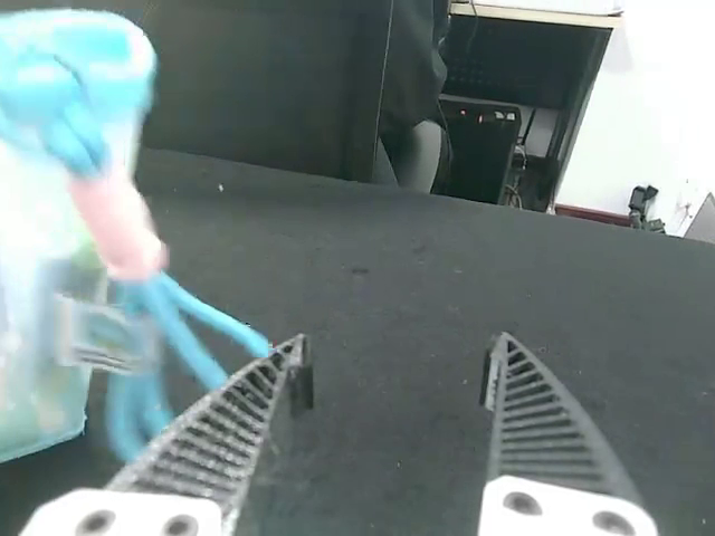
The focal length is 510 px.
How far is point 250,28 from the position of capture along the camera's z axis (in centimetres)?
42.9

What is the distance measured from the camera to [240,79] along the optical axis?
0.464 meters

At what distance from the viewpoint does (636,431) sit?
256mm

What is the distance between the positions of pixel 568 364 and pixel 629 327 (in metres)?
0.056

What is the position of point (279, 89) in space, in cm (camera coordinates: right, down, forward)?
(-6.4, -15.7, 46.2)

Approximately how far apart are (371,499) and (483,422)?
0.232 ft

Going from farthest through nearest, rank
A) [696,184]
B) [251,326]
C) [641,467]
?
[696,184]
[251,326]
[641,467]

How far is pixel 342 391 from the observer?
10.76 inches

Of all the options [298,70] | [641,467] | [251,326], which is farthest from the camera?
[298,70]

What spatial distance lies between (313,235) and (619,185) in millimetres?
811

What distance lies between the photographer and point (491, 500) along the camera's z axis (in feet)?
0.270

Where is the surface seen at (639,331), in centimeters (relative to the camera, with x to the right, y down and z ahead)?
(17.6, 4.2, 30.9)

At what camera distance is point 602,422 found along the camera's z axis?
0.853 feet

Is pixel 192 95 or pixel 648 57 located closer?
pixel 192 95

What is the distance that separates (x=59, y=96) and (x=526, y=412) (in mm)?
131

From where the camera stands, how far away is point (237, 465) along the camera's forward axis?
9.1cm

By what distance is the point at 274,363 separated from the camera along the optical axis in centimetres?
12.4

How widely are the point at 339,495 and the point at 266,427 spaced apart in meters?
0.150

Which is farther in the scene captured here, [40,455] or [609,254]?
[609,254]

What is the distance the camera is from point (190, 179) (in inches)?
17.60

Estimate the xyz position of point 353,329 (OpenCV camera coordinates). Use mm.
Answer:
(2, 42, 309)

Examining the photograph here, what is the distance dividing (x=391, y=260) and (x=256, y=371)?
25.0 cm
